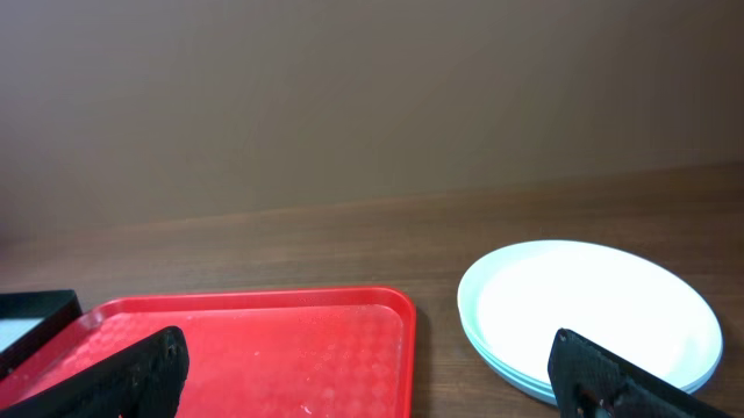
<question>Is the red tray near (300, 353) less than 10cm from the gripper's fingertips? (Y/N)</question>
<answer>N</answer>
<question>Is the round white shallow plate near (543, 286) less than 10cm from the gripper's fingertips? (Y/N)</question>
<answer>N</answer>
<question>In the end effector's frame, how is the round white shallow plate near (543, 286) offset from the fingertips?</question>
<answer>right 16.7cm, then down 14.7cm, then forward 22.7cm</answer>
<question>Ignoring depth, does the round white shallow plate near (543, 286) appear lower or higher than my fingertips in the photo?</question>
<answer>higher</answer>
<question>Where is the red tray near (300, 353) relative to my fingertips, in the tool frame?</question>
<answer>left 6.4cm, then down 19.5cm, then forward 18.7cm</answer>
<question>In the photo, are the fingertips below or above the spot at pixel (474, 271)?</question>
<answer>below</answer>
